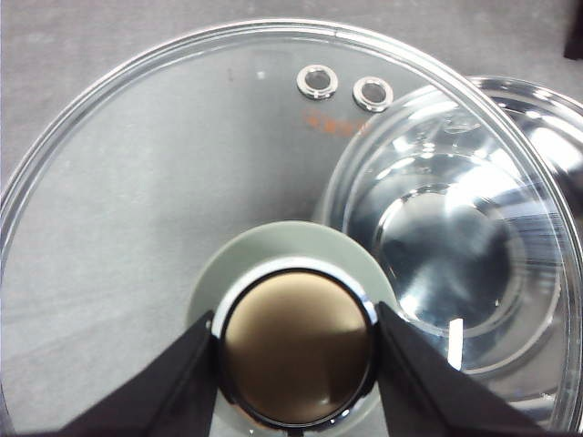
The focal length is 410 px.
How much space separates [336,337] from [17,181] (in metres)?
0.134

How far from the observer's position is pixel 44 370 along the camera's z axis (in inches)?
15.07

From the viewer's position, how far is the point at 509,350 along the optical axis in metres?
0.360

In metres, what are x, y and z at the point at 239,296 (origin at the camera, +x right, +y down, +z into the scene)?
(-0.017, 0.020, 0.107)

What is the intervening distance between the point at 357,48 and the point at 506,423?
0.471 ft

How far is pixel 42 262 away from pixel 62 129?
307 millimetres

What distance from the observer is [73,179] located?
429 millimetres

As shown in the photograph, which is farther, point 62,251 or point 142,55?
point 62,251

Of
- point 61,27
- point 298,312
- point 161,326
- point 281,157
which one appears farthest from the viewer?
point 61,27

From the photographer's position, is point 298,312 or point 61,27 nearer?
point 298,312

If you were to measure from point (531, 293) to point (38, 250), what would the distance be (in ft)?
1.525

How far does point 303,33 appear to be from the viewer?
0.168 metres

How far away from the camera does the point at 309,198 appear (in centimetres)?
42.7

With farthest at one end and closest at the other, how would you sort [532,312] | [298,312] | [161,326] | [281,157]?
1. [281,157]
2. [161,326]
3. [532,312]
4. [298,312]

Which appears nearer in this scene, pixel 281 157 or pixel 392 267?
pixel 392 267

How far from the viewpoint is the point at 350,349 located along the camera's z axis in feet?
0.346

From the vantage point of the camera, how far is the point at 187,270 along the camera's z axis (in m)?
0.408

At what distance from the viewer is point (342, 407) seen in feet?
0.340

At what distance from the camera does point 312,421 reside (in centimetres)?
10.3

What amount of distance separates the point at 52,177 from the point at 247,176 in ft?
0.656

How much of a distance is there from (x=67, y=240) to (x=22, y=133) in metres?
0.133

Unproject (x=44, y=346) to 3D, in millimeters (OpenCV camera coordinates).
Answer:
(-242, 120, 388)

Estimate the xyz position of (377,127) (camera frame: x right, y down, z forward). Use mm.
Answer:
(55, -67, 306)
